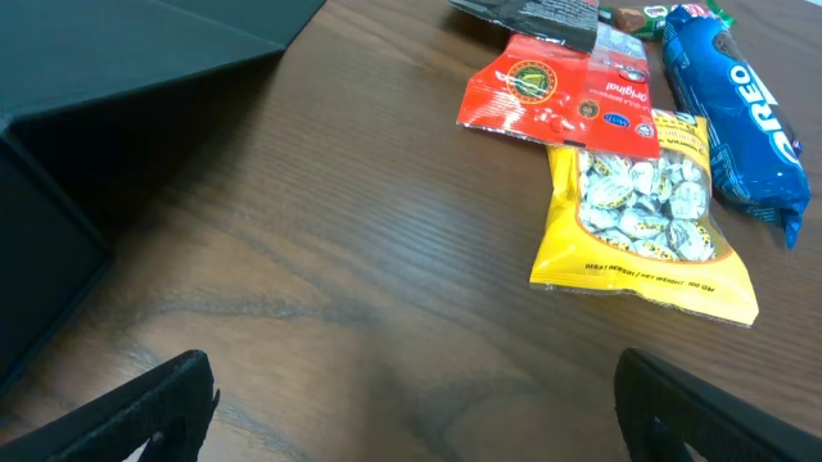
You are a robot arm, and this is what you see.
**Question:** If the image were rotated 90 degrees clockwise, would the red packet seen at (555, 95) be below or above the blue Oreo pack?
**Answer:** above

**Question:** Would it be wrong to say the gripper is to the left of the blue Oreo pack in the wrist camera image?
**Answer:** no

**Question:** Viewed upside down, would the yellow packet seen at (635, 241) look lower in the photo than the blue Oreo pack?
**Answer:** no

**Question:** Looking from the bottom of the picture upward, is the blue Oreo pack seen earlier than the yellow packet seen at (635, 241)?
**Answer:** no

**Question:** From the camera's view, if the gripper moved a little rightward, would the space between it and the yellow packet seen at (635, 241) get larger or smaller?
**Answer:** smaller

